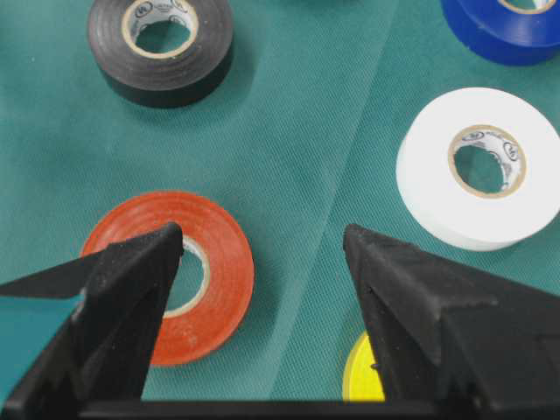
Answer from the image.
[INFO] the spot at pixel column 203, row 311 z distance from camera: 23.2 cm.
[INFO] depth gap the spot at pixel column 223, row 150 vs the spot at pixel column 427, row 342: 17.7 cm.
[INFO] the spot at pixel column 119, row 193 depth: 26.4 cm.
